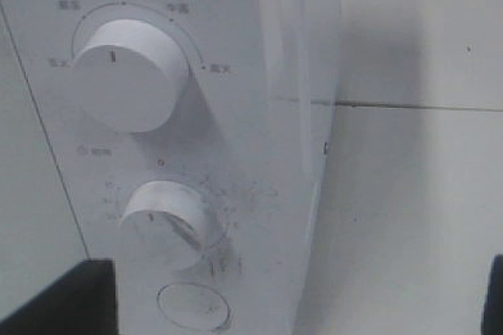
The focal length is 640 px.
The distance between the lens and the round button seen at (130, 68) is eight inches.
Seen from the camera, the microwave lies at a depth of nine inches.
